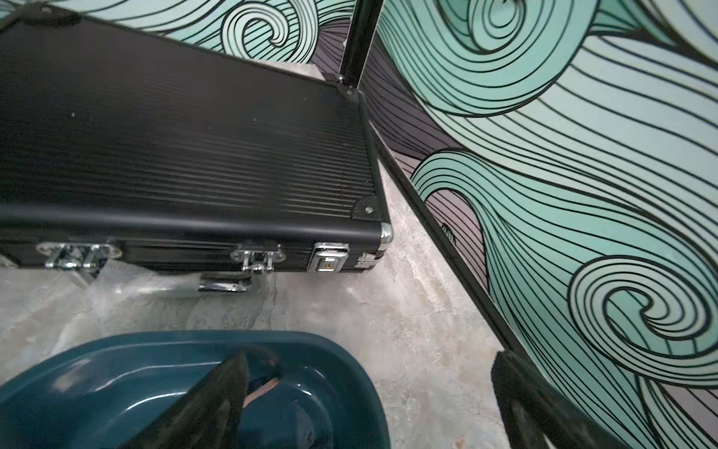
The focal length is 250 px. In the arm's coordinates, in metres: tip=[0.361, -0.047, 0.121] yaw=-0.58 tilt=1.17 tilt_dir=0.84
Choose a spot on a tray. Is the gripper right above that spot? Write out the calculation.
Tray: at (117, 369)
Going straight down, the gripper lands at: (312, 399)
Offset right in the image ≈ -0.111 m
Offset up in the image ≈ 0.006 m
Image right, in the arm's axes = (cos(yaw), sin(yaw)) = (cos(-0.58), sin(-0.58)) = (0.836, -0.548)
Image up, in the arm's axes = (-sin(yaw), cos(yaw)) = (0.548, 0.836)
Move = offset right × image right + offset up × image up = -0.111 × (0.836, -0.548) + 0.006 × (0.548, 0.836) = (-0.090, 0.066) m
New position = tip + move = (0.361, -0.047) + (-0.090, 0.066) = (0.271, 0.019) m
Distance to move = √((-0.090)² + 0.066²) = 0.112 m
Lined up (within 0.02 m)? 0.112 ≥ 0.02, so no
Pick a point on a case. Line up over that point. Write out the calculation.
Case: at (175, 136)
Going straight down, the gripper lands at: (312, 399)
Offset right in the image ≈ -0.136 m
Offset up in the image ≈ 0.143 m
Image right, in the arm's axes = (cos(yaw), sin(yaw)) = (cos(-0.58), sin(-0.58)) = (0.836, -0.548)
Image up, in the arm's axes = (-sin(yaw), cos(yaw)) = (0.548, 0.836)
Move = offset right × image right + offset up × image up = -0.136 × (0.836, -0.548) + 0.143 × (0.548, 0.836) = (-0.035, 0.194) m
New position = tip + move = (0.361, -0.047) + (-0.035, 0.194) = (0.326, 0.147) m
Distance to move = √((-0.035)² + 0.194²) = 0.197 m
Lined up to begin with (within 0.02 m)? 0.197 ≥ 0.02, so no
